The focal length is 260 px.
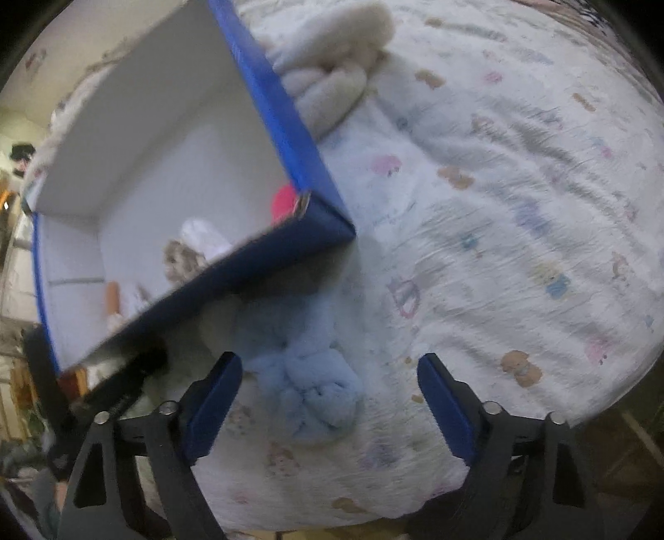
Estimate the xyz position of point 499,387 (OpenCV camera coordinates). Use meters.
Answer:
(0.105, 0.062, 0.125)

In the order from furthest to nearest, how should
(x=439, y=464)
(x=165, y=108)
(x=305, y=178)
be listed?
1. (x=165, y=108)
2. (x=439, y=464)
3. (x=305, y=178)

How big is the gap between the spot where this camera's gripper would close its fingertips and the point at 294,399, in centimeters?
4.1

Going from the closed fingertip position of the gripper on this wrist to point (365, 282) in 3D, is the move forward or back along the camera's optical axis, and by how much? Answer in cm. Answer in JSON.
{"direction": "forward", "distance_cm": 3.4}

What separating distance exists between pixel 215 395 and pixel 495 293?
160 mm

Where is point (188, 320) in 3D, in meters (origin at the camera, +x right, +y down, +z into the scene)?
(-0.130, 0.029, 0.207)

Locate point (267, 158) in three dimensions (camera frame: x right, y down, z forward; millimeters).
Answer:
(-52, -107, 187)

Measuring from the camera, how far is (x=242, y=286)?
177mm

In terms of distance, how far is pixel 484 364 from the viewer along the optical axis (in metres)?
0.133

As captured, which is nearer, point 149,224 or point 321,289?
point 321,289

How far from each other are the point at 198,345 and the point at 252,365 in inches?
3.15

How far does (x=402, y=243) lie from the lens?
15.8 centimetres

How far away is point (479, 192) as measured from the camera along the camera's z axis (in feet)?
0.480

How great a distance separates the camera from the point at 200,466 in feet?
0.586

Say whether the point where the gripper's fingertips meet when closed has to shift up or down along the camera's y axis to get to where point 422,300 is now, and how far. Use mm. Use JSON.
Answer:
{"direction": "up", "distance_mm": 29}

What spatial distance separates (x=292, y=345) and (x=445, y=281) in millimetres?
100

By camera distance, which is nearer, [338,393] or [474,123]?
[338,393]

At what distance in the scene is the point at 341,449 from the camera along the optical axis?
0.148m

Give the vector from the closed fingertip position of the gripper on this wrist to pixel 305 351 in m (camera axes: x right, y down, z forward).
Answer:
(-0.014, -0.002, 0.005)

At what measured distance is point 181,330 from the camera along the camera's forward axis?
0.687ft

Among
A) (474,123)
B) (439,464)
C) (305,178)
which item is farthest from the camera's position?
(474,123)

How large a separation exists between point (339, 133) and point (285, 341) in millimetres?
176

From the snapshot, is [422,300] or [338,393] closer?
[338,393]

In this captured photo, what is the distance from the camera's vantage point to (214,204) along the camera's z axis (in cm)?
20.1

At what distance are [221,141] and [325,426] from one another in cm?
24.8

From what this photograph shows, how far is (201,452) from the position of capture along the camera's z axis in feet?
0.207

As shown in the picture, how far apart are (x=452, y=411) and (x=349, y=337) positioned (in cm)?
9.5
